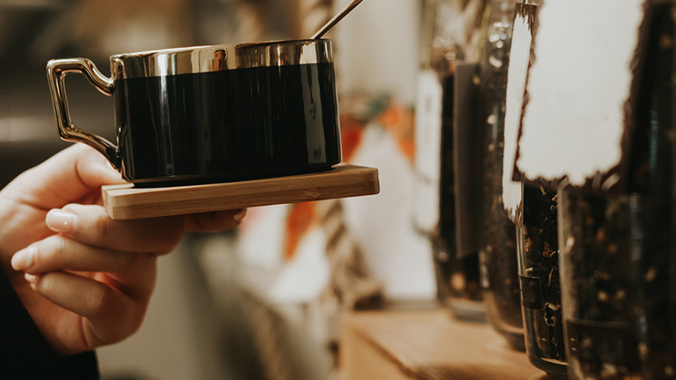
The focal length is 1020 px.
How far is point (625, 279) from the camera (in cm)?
34.1
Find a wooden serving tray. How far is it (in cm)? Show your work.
Pixel: (238, 193)
Opposite edges: (104, 204), (376, 180)
Span in pixels = √((376 - 104)² + (204 - 180)²) = 273 px
True span ≈ 11.7 cm
Depth = focal length · true span / span in pixels = 1020 · 11.7 / 273 = 43.7 cm
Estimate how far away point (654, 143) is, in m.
0.326
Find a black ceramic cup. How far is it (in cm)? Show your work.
Pixel: (212, 111)
Opposite edges: (55, 113), (336, 111)
Span in pixels = √((336 - 55)² + (113 - 111)²) = 281 px
True span ≈ 12.2 cm
Depth = focal length · true span / span in pixels = 1020 · 12.2 / 281 = 44.3 cm
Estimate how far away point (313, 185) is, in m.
0.450
